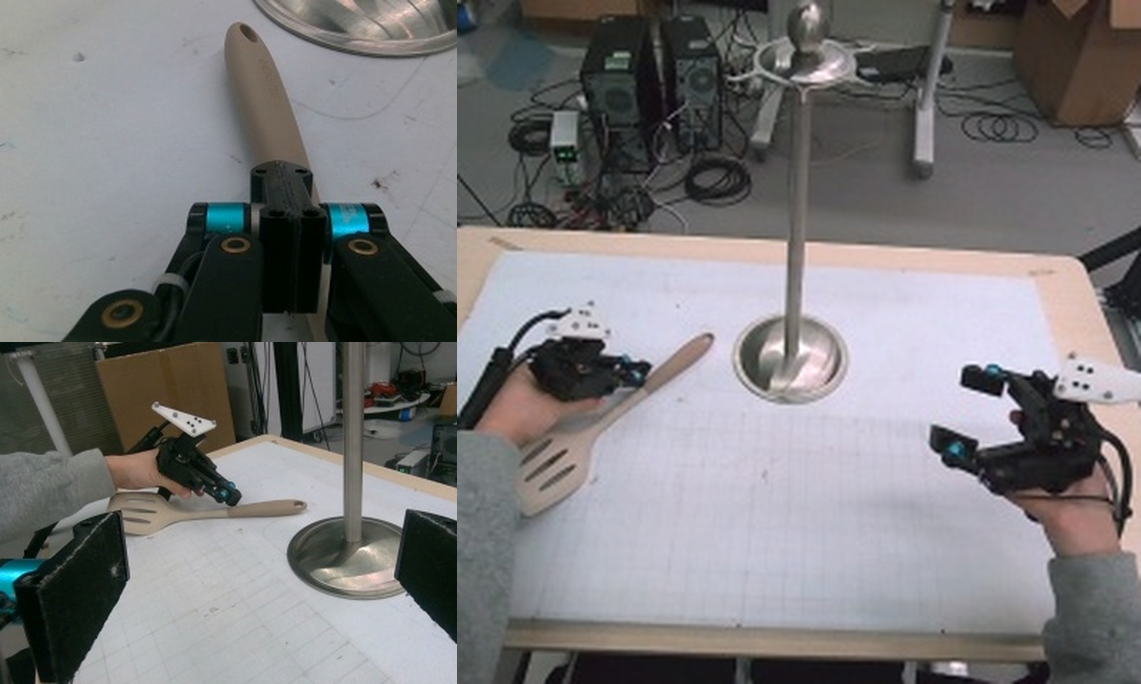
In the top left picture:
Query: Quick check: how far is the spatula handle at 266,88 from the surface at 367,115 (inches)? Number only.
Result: 2.1
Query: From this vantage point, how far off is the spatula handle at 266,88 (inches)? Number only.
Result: 5.2
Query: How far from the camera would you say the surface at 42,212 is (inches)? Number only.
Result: 5.1
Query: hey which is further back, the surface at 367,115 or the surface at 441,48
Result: surface at 441,48
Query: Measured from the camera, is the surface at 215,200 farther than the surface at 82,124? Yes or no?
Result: No.
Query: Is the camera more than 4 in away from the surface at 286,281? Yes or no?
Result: No.
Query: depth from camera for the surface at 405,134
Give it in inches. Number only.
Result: 5.7
